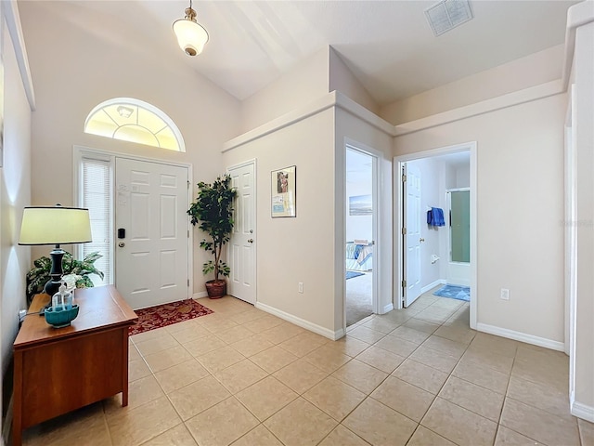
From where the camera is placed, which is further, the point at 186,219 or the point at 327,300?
the point at 186,219

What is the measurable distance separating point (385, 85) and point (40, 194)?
4.30 meters

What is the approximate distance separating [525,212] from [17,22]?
432 cm

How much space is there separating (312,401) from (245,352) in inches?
34.2

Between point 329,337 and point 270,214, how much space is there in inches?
64.9

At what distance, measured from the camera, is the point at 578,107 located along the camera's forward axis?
159 centimetres

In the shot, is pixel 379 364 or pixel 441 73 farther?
pixel 441 73

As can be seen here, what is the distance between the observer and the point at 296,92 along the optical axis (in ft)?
11.3

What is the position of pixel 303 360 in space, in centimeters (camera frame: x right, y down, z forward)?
(5, 119, 222)

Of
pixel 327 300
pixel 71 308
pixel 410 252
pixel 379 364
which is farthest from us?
pixel 410 252

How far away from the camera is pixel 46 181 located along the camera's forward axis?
2850mm

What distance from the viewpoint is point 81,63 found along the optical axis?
3.10 m

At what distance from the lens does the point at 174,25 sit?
8.21 ft

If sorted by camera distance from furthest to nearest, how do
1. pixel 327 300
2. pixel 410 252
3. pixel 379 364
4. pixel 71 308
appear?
pixel 410 252 > pixel 327 300 > pixel 379 364 > pixel 71 308

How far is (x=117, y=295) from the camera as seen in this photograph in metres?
2.19

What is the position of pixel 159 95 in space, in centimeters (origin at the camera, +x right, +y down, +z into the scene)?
(-196, -182, 368)

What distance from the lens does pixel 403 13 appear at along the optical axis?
2.52 metres

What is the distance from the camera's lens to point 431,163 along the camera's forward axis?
4.60m

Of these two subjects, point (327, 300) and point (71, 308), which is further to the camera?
point (327, 300)

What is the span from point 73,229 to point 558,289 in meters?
4.07

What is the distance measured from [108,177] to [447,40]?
167 inches

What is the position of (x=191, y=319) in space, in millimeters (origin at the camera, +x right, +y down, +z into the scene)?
(-1297, 1183, 3182)

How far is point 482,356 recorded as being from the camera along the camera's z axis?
229 centimetres
